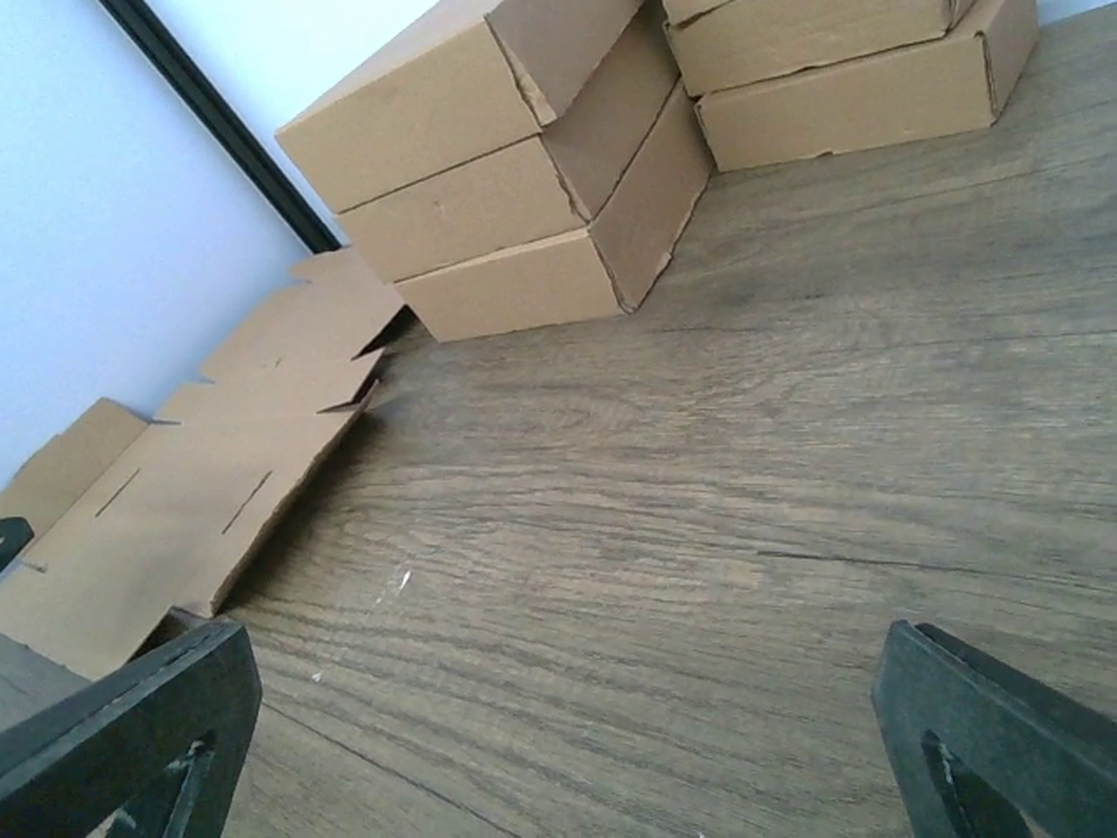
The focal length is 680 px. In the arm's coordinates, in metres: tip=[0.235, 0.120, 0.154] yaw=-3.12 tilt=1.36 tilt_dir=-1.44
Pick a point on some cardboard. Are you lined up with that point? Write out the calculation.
Cardboard: at (533, 191)
Going straight down, the gripper lands: below the image
Error right in the image ≈ -0.042 m
Error up in the image ≈ 0.336 m
Image right, in the arm's axes = (cos(yaw), sin(yaw)) = (cos(-3.12), sin(-3.12)) = (-1.000, -0.022)
Image up, in the arm's axes = (-sin(yaw), cos(yaw)) = (0.022, -1.000)
Move = error right × image right + error up × image up = -0.042 × (-1.000, -0.022) + 0.336 × (0.022, -1.000) = (0.049, -0.335) m
Target = tip + move = (0.235, 0.120) + (0.049, -0.335) = (0.284, -0.215) m
Length of the move = √(0.049² + (-0.335)²) = 0.339 m
Lined up (within 0.02 m)? 0.339 ≥ 0.02, so no
